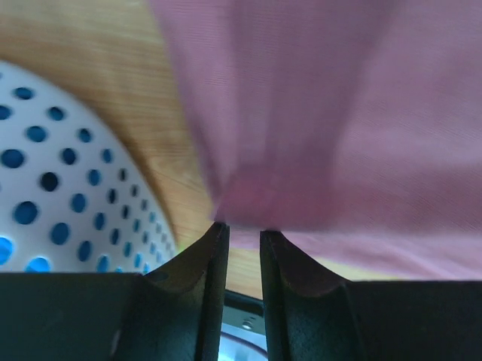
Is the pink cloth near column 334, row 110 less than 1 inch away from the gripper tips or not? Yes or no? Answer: No.
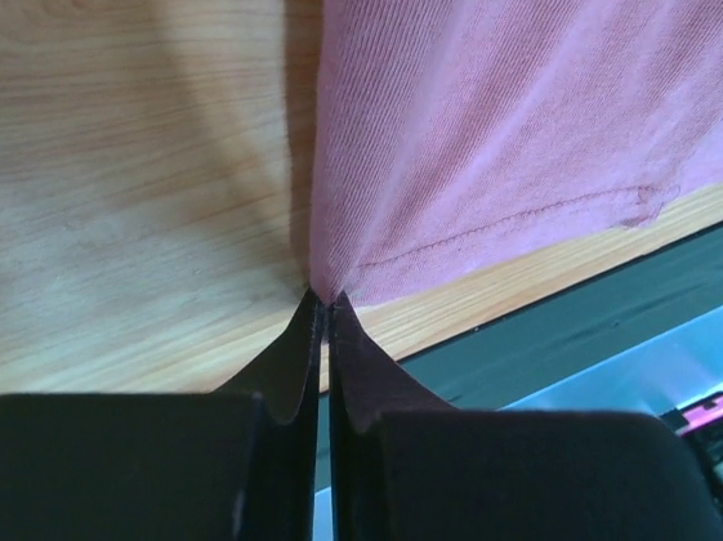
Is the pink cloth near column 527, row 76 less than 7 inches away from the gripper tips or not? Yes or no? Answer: Yes.
